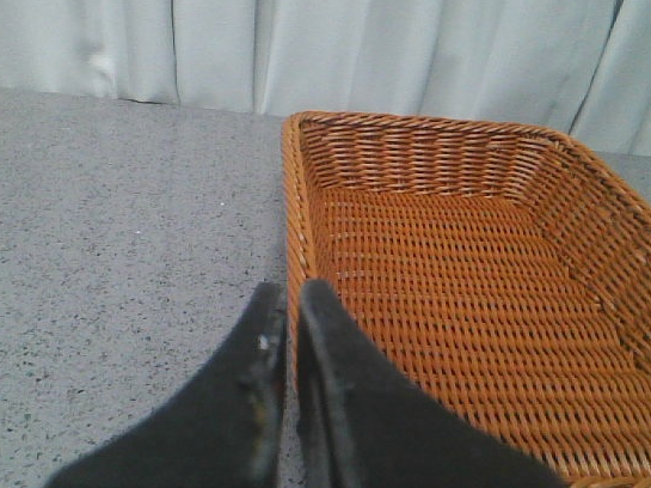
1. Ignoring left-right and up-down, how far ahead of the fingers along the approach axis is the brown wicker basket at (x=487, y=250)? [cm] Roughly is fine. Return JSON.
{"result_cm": 28}
